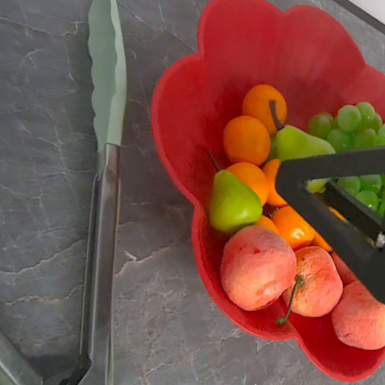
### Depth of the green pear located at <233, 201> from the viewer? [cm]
24.8 centimetres.

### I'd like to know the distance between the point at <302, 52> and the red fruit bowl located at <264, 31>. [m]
0.043 metres

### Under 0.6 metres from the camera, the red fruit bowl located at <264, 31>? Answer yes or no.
Yes

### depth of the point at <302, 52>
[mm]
The depth is 335 millimetres.

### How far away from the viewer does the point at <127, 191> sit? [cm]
Somewhere near 27.5 centimetres.

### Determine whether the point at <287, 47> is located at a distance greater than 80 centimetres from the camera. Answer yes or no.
No

